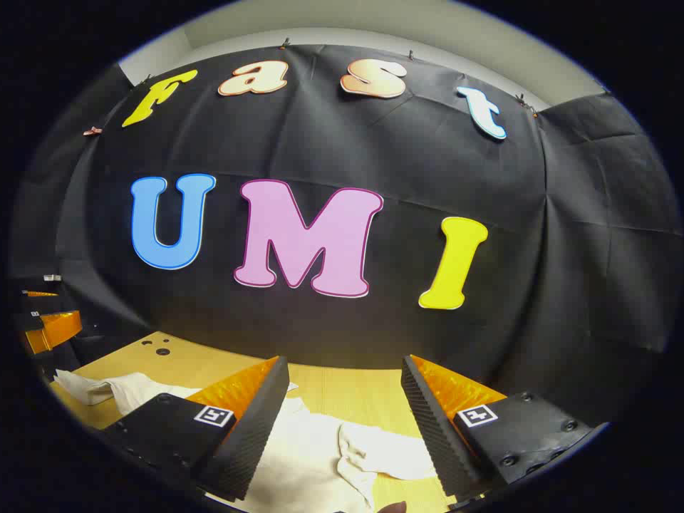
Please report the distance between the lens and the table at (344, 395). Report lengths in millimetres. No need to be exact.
536 mm
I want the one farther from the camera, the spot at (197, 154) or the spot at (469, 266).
the spot at (469, 266)
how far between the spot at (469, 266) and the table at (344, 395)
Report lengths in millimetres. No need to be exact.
572 mm
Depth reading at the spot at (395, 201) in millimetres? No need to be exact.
580 mm
